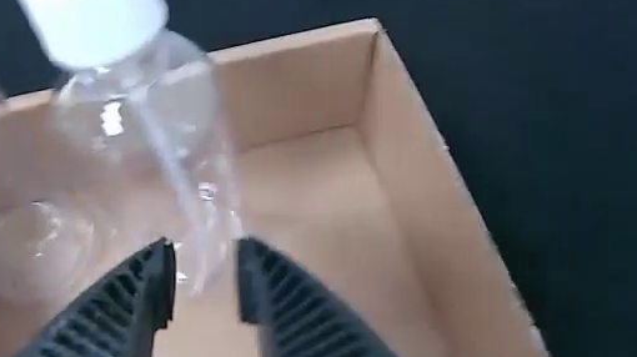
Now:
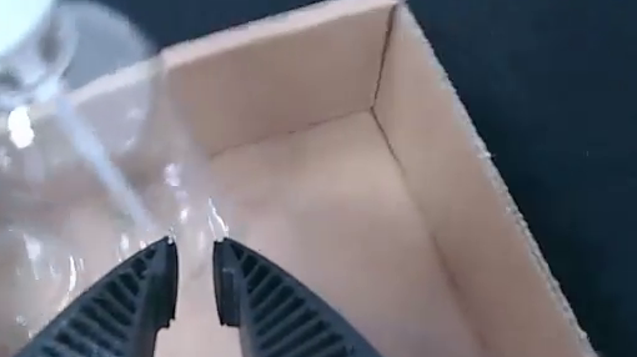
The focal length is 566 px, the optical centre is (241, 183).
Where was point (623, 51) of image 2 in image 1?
[572, 88]
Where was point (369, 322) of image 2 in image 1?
[349, 300]
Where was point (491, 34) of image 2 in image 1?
[460, 69]
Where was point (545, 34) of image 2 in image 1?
[506, 71]
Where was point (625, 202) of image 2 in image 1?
[570, 211]
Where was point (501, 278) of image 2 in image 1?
[459, 254]
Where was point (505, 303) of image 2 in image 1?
[462, 276]
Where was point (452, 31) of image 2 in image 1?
[428, 65]
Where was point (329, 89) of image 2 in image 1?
[321, 103]
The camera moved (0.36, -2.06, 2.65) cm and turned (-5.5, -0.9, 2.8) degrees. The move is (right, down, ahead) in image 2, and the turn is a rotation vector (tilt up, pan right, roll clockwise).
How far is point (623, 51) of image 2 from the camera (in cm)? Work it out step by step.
In image 1: (572, 88)
Lens distortion: small
Without the rotation = (572, 88) rotated by (5.5, 0.9, -2.8) degrees = (585, 13)
Shift in x = 585 - 623 = -38 px
Pixels from centre = 585 - 241 = 344 px
Depth = (focal length * move right - pixels from centre * move ahead) / shift = (566 * 0.36 - 344 * 2.65) / (-38) = (203.76 - 911.6) / (-38) = -707.84 / (-38) = 18.6 cm
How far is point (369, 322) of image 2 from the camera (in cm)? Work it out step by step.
In image 1: (349, 300)
Lens distortion: small
Without the rotation = (349, 300) rotated by (5.5, 0.9, -2.8) degrees = (361, 239)
Shift in y = 239 - 322 = -83 px
Pixels from centre = 239 - 183 = 56 px
Depth = (focal length * move down - pixels from centre * move ahead) / shift = (566 * (-2.06) - 56 * 2.65) / (-83) = (-1165.96 - 148.4) / (-83) = -1314.36 / (-83) = 15.8 cm
